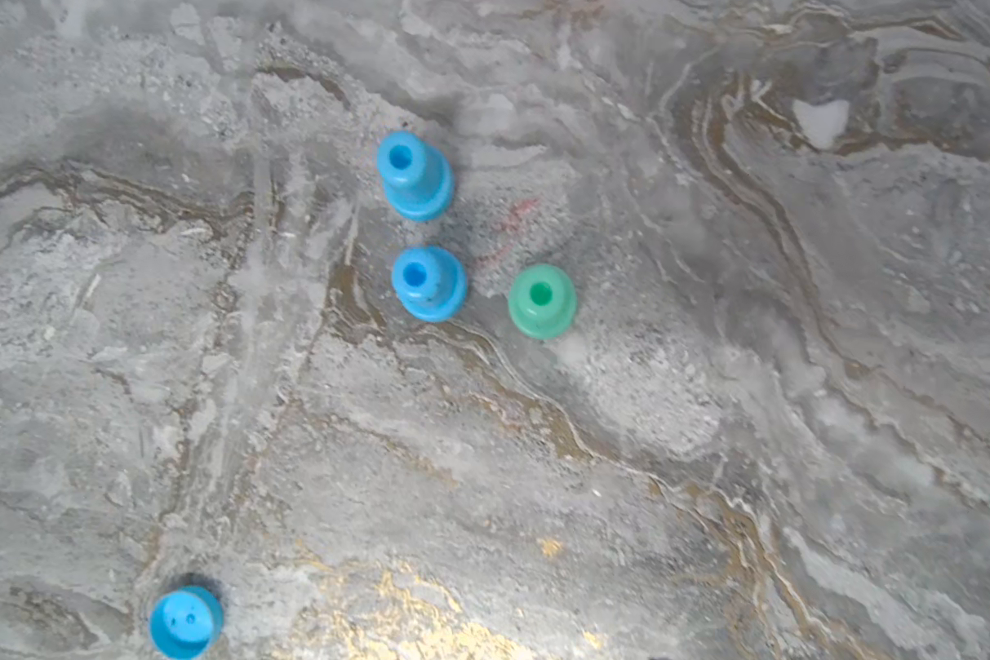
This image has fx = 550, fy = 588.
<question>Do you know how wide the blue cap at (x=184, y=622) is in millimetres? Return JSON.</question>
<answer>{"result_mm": 31}</answer>
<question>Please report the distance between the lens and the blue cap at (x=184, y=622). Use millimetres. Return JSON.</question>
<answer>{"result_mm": 225}</answer>
